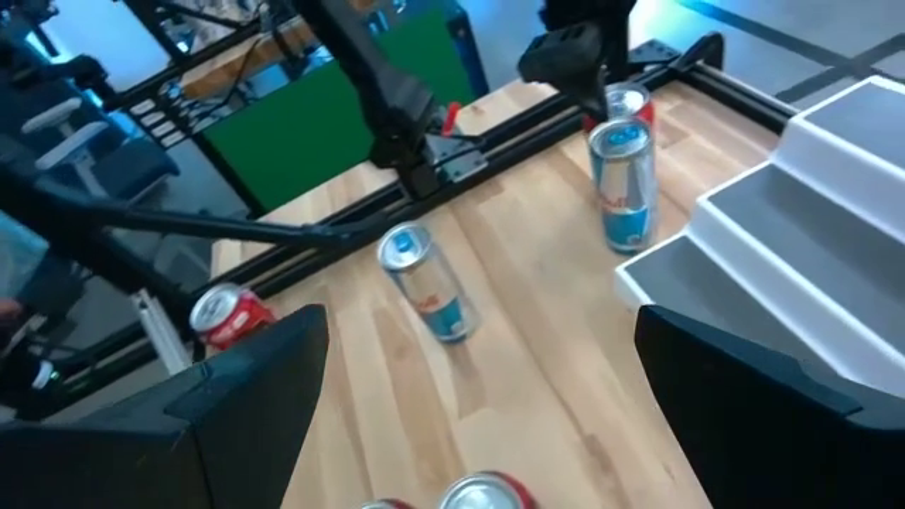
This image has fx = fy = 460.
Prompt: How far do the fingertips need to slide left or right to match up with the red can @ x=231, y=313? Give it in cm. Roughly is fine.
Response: It comes to 22 centimeters to the left.

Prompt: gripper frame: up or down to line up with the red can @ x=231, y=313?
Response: Move down.

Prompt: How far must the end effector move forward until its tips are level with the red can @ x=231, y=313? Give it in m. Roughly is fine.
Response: I'd say 0.30 meters.

